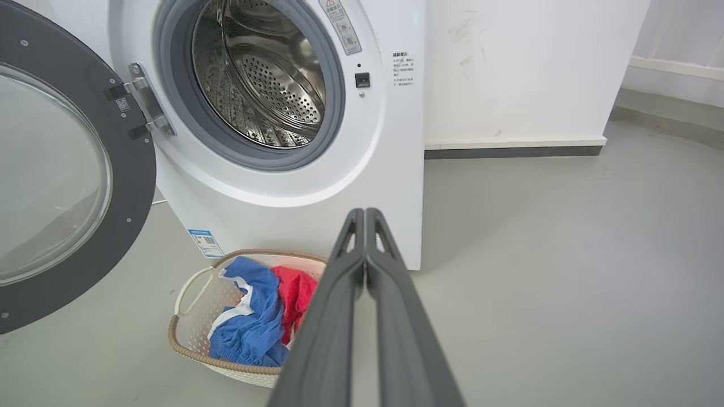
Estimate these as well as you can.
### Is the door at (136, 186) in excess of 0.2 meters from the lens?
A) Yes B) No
A) Yes

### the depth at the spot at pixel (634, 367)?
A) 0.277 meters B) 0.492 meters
B) 0.492 meters

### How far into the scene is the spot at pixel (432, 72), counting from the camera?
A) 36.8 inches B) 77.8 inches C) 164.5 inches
A) 36.8 inches

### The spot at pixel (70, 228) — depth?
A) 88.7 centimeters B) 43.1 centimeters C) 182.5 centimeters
B) 43.1 centimeters

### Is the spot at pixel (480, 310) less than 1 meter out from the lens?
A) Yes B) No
A) Yes

